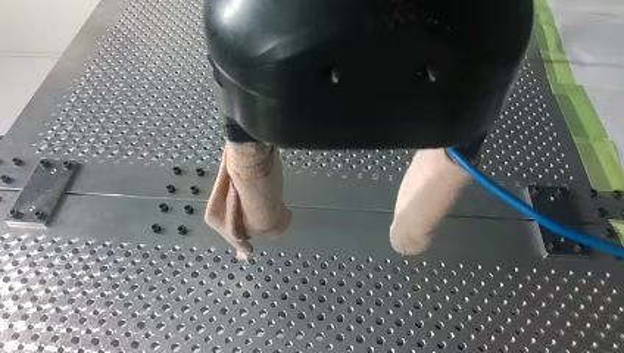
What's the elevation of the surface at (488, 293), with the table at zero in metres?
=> 0.000
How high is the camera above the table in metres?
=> 0.446
